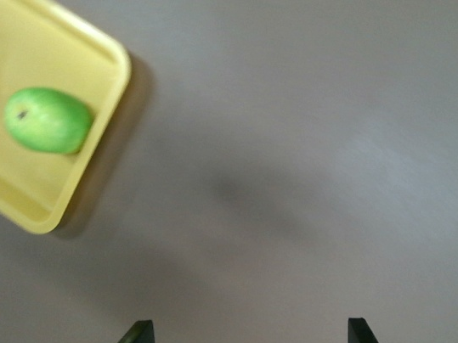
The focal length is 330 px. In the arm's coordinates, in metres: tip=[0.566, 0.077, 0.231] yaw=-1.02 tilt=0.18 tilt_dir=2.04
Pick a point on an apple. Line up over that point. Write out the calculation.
Apple: pixel (48, 119)
Where the gripper would land: (296, 235)
Error right in the image ≈ -0.264 m
Error up in the image ≈ 0.136 m
Image right, in the arm's axes = (cos(yaw), sin(yaw)) = (cos(-1.02), sin(-1.02)) = (0.523, -0.852)
Image up, in the arm's axes = (-sin(yaw), cos(yaw)) = (0.852, 0.523)
Move = error right × image right + error up × image up = -0.264 × (0.523, -0.852) + 0.136 × (0.852, 0.523) = (-0.022, 0.296) m
Goal = tip + move = (0.566, 0.077) + (-0.022, 0.296) = (0.544, 0.373) m
Length of the move = √((-0.022)² + 0.296²) = 0.297 m
Lined up to begin with (within 0.02 m)? 0.297 ≥ 0.02, so no
